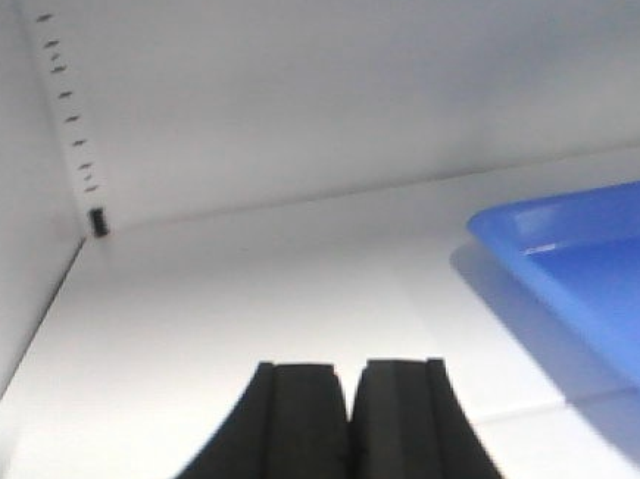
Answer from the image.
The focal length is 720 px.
Estimate depth: the spot at pixel 550,113. Use millimeters. Answer in a sentence. Answer: I'd say 635 millimeters.
Estimate depth: the spot at pixel 124,398. Use millimeters. Answer in a sentence. Answer: I'd say 359 millimeters.
Estimate depth: the spot at pixel 194,13. Use millimeters. Answer in a sentence. Answer: I'd say 569 millimeters.
Estimate depth: the spot at pixel 46,15. Use millimeters. Answer in a sentence. Answer: I'd say 550 millimeters.
